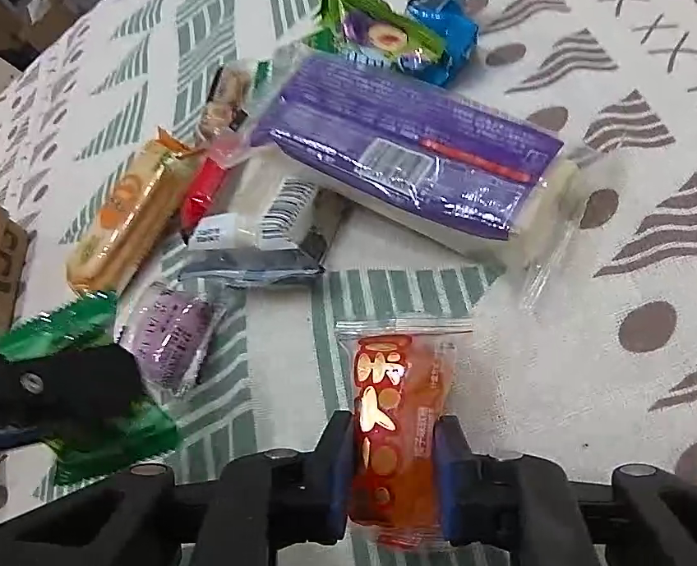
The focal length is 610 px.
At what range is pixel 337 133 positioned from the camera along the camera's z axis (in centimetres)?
20.2

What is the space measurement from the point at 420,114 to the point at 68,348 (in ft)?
0.440

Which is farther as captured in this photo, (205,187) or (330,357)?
(205,187)

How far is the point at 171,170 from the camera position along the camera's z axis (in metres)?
0.291

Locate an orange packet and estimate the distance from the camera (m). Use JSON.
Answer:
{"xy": [400, 421], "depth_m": 0.127}

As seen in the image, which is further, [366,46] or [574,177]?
[366,46]

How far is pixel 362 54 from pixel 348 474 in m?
0.175

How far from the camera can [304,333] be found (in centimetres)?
22.4

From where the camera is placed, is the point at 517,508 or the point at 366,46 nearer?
the point at 517,508

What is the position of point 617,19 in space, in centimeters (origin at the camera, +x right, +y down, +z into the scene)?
(10.9, -11.0, 21.9)

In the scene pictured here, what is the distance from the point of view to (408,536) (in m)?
0.125

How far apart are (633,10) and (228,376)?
0.222 metres

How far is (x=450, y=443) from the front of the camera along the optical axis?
0.113 metres

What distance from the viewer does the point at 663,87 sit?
0.628 ft

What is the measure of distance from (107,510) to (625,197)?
16.9 cm

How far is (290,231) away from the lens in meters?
0.218

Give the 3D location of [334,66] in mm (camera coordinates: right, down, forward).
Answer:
(-6, -81, 219)

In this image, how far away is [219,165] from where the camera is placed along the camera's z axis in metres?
0.275
